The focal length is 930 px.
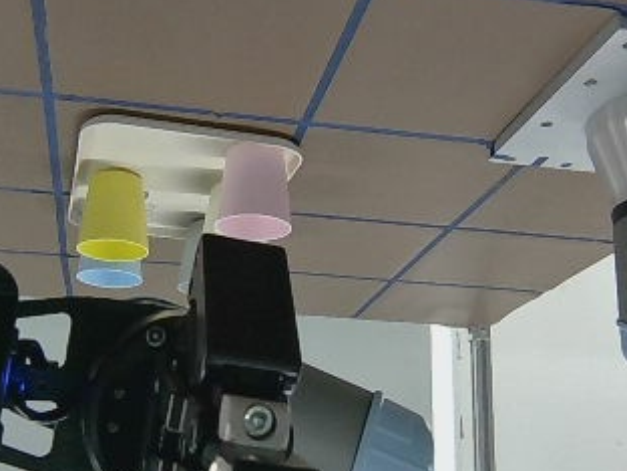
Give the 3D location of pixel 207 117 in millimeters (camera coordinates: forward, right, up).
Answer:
(880, -99, 109)

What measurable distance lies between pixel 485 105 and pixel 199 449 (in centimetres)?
62.6

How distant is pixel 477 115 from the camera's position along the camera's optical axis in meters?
0.881

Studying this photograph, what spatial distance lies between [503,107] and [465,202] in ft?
0.770

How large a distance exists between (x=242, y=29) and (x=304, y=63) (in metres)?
0.070

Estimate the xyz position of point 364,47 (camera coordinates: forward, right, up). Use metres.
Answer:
(0.762, 0.040, 0.149)

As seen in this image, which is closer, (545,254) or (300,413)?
(300,413)

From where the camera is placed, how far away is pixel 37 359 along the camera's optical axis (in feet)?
1.175

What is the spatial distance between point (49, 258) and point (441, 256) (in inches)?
21.12

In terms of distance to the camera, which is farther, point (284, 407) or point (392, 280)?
point (392, 280)

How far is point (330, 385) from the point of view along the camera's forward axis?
1.640 ft

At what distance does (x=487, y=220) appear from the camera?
1.139 m

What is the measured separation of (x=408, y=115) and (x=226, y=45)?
0.202 m

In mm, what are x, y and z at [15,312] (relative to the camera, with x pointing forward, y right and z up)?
(349, -113, -29)

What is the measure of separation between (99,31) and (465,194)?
48.5cm

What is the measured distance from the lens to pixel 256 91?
833 mm

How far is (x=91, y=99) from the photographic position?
842 mm

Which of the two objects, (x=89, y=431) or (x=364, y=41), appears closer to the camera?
(x=89, y=431)

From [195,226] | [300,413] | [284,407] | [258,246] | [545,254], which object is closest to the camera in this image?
[284,407]

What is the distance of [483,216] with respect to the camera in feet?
3.690

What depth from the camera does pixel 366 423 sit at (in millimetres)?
494

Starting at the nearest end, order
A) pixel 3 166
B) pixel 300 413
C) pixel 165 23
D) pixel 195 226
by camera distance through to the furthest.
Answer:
pixel 300 413
pixel 165 23
pixel 3 166
pixel 195 226

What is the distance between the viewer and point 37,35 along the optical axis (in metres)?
0.740
